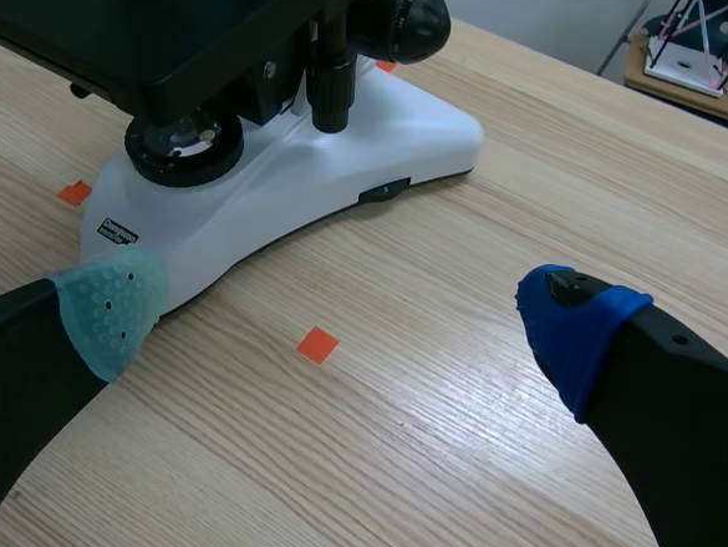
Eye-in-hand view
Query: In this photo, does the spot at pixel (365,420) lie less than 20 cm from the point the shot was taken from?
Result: No
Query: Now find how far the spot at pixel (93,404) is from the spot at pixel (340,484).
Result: Somewhere around 14.6 cm.
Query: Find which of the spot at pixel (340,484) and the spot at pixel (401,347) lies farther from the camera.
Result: The more distant is the spot at pixel (401,347).
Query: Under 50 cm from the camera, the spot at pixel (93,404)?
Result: Yes
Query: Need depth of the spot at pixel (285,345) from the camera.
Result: Its depth is about 30.5 cm.
